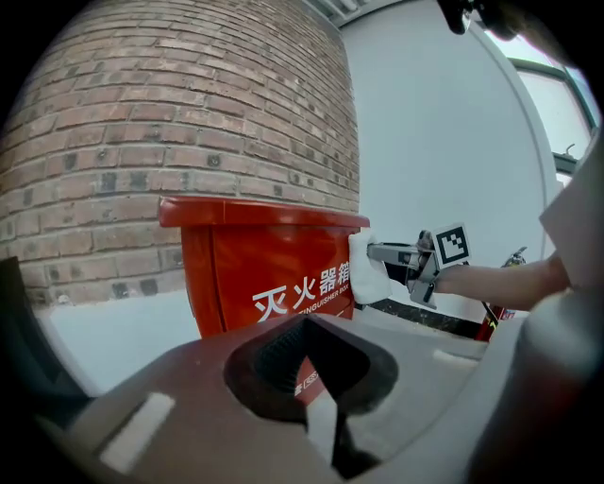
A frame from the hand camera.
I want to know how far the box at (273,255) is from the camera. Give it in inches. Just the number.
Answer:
6.3
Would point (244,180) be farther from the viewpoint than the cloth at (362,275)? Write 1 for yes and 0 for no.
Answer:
1
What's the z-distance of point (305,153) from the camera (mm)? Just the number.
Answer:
508
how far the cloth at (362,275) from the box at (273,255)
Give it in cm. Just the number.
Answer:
21.3
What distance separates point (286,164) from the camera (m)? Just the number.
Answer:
0.457
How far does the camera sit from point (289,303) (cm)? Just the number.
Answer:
18.5
